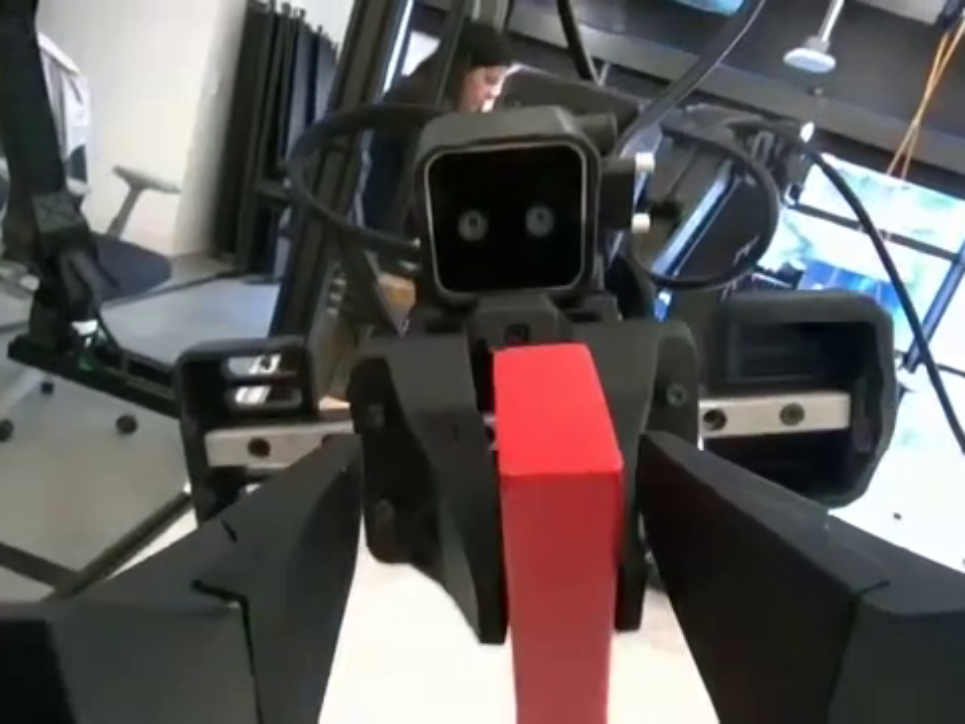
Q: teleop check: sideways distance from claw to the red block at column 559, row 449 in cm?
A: I need to move sideways to line up with the red block, and the move is 0.4 centimeters right.
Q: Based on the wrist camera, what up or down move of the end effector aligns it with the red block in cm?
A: According to the wrist camera, the red block sits relative to the claw's center line at 1.2 centimeters up.
